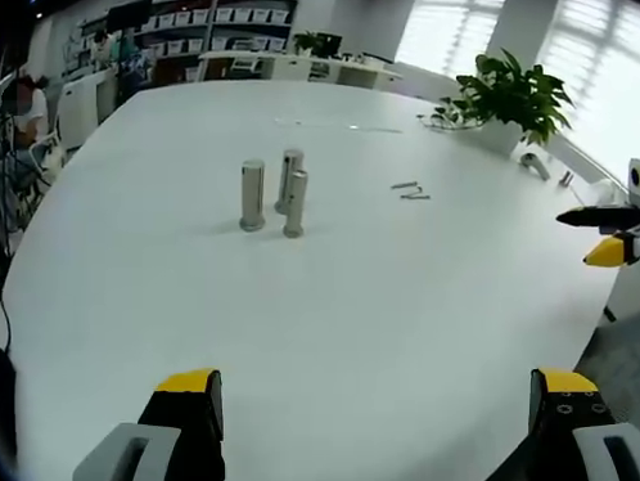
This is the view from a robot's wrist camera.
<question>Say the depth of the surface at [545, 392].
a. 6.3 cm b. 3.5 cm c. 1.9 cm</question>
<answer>a.</answer>
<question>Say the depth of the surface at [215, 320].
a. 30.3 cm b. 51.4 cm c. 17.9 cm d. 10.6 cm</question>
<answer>c.</answer>
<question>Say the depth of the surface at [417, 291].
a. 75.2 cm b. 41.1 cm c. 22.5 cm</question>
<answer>c.</answer>
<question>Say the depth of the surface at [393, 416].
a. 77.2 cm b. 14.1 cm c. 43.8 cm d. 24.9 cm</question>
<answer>b.</answer>
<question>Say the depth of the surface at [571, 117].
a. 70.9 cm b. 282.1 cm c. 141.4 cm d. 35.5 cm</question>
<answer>c.</answer>
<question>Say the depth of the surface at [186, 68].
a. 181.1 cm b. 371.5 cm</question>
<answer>b.</answer>
